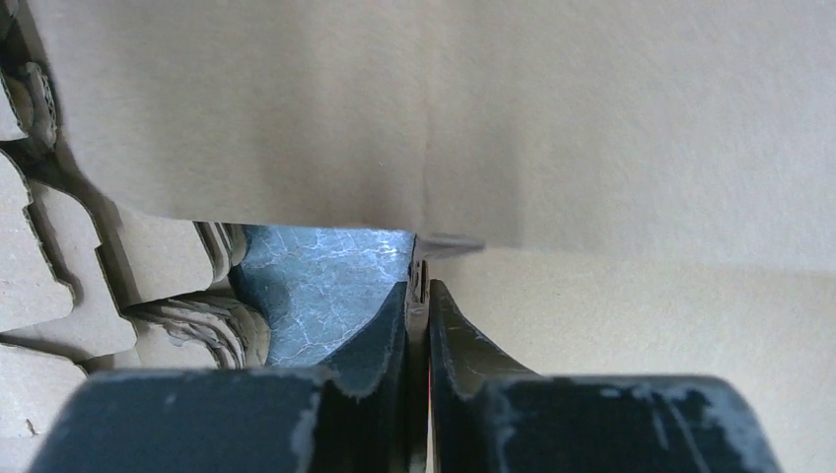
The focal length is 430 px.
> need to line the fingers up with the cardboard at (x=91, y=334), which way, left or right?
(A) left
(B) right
(A) left
